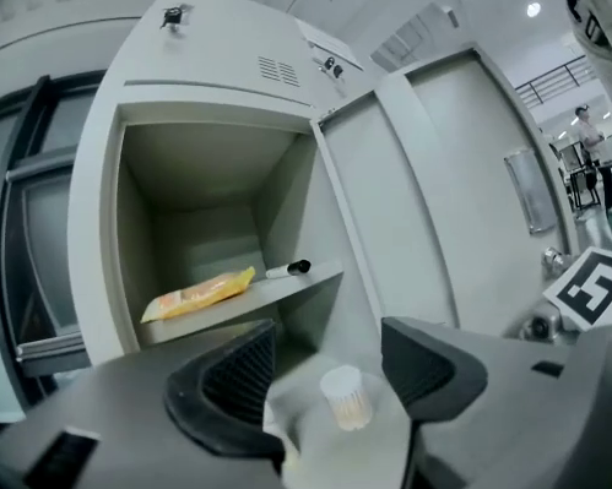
Out of the spot at pixel (499, 297) and the spot at pixel (179, 211), the one further from the camera is the spot at pixel (179, 211).
The depth of the spot at pixel (225, 299) is 7.6 in.
The spot at pixel (440, 167) is at a depth of 6.0 in.
Of the two, the spot at pixel (185, 333) and the spot at pixel (163, 189), the one nearest the camera is the spot at pixel (185, 333).
The vector from the spot at pixel (243, 277) to the spot at pixel (225, 299) has a length of 2.1 in.
Seen from the camera, the spot at pixel (243, 277) lies at a depth of 6.4 in.
